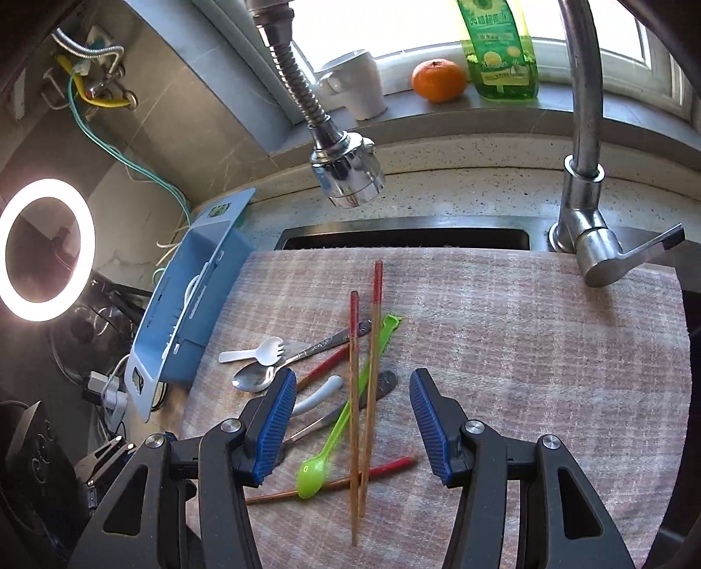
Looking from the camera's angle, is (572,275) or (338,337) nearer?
(572,275)

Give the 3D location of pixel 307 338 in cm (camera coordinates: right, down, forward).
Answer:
(-4.4, 3.3, 26.2)

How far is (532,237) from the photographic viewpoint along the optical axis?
0.231 metres

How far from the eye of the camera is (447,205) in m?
0.302

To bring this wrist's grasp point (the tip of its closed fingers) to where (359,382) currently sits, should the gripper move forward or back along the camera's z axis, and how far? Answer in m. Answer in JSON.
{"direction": "forward", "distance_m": 0.085}

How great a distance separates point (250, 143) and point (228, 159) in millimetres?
82

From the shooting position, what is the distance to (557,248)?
204mm

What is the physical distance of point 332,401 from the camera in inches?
8.70

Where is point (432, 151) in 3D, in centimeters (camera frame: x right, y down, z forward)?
(10.7, -20.6, 31.1)

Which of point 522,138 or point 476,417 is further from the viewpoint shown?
point 522,138

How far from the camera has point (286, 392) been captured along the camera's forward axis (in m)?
0.103

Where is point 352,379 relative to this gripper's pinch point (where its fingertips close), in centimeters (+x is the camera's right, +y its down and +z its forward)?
(-0.1, 2.3, 8.0)

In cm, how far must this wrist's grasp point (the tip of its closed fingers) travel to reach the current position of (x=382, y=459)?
9.5

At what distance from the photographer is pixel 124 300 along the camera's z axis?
46.3cm

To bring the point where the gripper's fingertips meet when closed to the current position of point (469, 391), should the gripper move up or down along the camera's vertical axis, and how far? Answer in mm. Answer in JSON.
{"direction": "down", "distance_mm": 25}

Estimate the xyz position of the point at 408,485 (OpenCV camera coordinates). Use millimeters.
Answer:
(40, 129, 159)

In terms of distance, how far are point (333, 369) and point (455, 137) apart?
1.029 feet

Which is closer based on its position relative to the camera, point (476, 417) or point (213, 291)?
point (476, 417)

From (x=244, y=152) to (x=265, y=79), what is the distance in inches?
6.08

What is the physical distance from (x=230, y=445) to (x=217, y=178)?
59.7 centimetres

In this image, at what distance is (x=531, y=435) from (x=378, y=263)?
19.7 cm

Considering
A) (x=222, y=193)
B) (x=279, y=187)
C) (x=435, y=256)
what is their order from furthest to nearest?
(x=222, y=193) → (x=279, y=187) → (x=435, y=256)

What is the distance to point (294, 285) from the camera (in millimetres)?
304

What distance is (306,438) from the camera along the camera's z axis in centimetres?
21.4

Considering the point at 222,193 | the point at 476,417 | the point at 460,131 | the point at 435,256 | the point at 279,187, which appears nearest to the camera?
the point at 476,417

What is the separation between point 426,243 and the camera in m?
0.300

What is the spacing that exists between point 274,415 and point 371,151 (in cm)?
18.2
